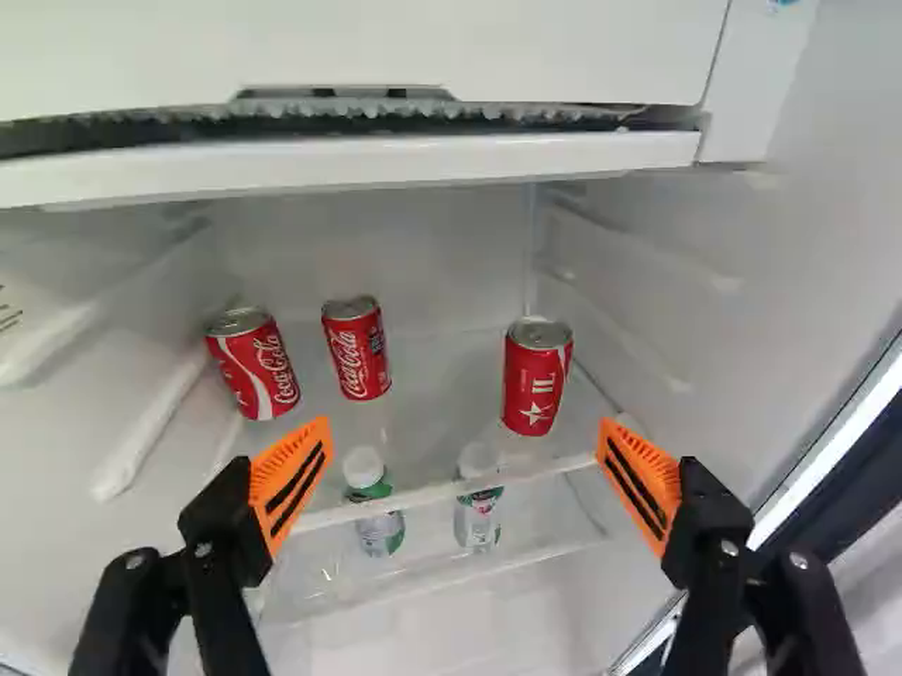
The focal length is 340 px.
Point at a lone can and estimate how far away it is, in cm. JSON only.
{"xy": [539, 376], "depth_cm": 27.9}
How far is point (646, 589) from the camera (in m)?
0.348
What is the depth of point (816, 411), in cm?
18.1
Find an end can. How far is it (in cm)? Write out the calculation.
Location: (254, 364)
Edges: (229, 311), (281, 414)
Size in pixels = √((281 − 229)² + (414 − 311)²) = 115 px
Physical size ≈ 11.1 cm
Depth = focal length × physical size / size in pixels = 340 × 11.1 / 115 = 32.8 cm
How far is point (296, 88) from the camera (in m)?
0.122
